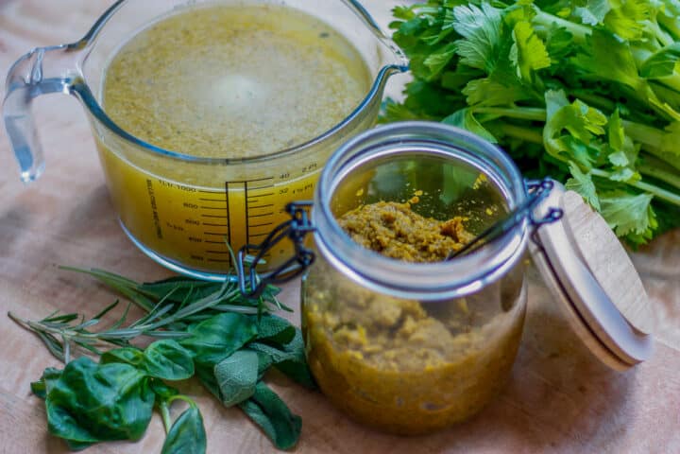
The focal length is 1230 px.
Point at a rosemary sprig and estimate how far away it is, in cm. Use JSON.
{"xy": [159, 310], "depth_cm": 60.6}
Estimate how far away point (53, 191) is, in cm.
69.0
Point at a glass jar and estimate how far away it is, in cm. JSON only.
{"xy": [416, 306], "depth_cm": 52.0}
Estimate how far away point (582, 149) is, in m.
0.630
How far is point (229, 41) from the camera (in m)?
0.674
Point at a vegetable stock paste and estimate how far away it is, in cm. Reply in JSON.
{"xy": [407, 334], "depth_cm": 51.9}
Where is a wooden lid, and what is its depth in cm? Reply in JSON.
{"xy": [594, 282], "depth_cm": 55.8}
